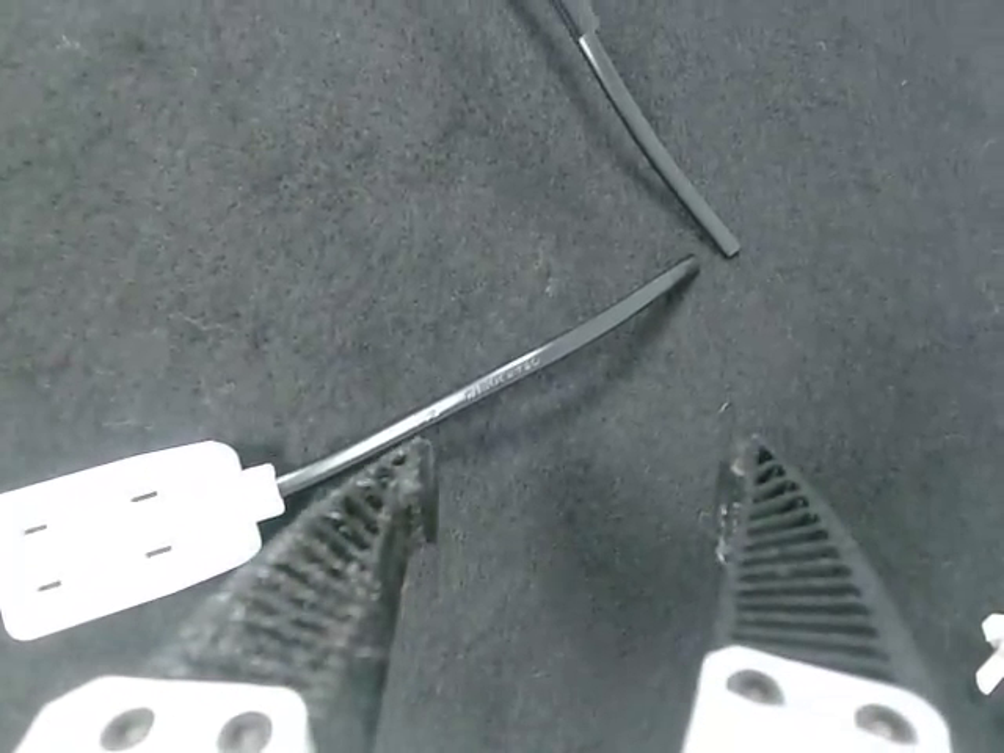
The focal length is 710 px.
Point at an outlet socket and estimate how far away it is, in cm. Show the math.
Pixel: (127, 535)
Opposite edges: (114, 463), (153, 600)
Apparent size = sqrt((153 - 114)^2 + (600 - 463)^2) = 142 px
Real size ≈ 3.0 cm
Distance = focal length * real size / apparent size = 710 * 3.0 / 142 = 15.0 cm
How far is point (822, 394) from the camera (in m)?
0.193
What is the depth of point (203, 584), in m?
0.166
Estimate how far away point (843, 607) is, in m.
0.089
